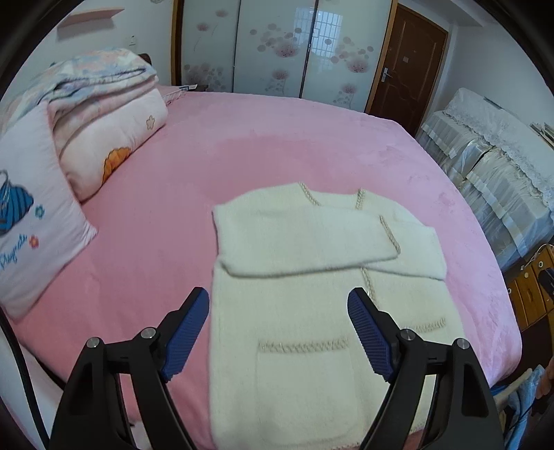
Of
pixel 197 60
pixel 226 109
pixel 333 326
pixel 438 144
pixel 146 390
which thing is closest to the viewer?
pixel 146 390

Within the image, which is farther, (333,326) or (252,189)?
(252,189)

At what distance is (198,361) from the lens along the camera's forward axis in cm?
27.1

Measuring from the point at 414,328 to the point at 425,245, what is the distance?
0.805 ft

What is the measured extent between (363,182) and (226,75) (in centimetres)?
193.2

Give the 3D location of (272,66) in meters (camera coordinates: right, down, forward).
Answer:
(-0.030, -1.616, 1.585)

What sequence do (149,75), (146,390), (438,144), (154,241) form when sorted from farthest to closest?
(438,144)
(149,75)
(154,241)
(146,390)

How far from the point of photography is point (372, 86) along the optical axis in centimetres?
159.2

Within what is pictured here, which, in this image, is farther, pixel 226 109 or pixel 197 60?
pixel 197 60

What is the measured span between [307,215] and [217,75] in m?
2.082

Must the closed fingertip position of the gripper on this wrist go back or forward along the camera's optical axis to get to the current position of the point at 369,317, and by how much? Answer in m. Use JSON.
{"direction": "back", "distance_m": 0.047}

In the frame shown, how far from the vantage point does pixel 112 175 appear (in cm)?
54.1

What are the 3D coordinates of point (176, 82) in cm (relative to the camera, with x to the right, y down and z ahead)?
(-106.8, -164.0, 166.9)

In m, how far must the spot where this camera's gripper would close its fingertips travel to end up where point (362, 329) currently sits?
0.060

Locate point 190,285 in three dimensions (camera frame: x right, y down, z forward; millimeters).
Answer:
(-154, 93, 360)

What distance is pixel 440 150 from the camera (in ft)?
4.322

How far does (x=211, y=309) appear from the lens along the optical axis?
320mm

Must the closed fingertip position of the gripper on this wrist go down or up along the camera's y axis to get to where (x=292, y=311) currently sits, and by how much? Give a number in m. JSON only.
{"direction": "down", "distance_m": 0.091}

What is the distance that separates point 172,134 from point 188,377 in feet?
2.870

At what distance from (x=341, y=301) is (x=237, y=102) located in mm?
1254

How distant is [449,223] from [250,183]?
0.687 meters

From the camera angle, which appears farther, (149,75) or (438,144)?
(438,144)

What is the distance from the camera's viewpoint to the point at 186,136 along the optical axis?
74.8 cm

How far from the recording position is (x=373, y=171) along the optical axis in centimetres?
70.2

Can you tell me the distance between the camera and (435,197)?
2.148 ft

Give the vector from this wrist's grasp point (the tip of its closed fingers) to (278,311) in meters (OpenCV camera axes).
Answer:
(0.005, 0.090, 0.201)

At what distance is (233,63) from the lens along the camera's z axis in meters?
1.564
